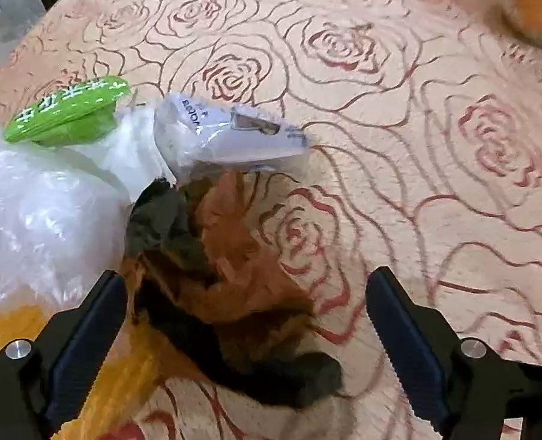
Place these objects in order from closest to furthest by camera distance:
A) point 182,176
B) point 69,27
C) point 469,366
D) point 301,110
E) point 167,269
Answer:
point 469,366, point 167,269, point 182,176, point 301,110, point 69,27

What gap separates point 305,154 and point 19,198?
0.151 meters

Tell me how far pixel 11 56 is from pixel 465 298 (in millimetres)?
530

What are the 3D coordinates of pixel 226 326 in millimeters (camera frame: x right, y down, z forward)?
(-15, 38, 127)

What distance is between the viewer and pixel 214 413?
138mm

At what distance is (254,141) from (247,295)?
80 millimetres

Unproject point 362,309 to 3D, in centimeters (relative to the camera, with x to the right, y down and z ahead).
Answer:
(4.0, 4.0, 15.8)

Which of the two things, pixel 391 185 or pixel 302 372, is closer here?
pixel 302 372

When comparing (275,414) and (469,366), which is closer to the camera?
(469,366)

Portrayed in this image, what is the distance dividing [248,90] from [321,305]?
159 mm

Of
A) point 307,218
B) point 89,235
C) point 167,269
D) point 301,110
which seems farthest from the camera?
point 301,110

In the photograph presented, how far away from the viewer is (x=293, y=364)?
128 mm

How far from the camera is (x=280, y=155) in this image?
0.592ft

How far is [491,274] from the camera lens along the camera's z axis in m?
0.157

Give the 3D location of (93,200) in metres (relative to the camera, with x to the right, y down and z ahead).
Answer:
(-0.069, -0.007, 0.134)

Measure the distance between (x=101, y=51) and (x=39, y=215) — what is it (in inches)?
10.41

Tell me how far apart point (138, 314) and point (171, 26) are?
0.299 m

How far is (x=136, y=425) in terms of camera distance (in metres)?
0.136

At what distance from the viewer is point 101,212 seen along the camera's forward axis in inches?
5.30

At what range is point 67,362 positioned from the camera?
71mm

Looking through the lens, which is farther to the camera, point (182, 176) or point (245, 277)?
point (182, 176)

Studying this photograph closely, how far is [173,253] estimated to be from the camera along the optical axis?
0.104 m

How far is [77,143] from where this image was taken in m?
0.154
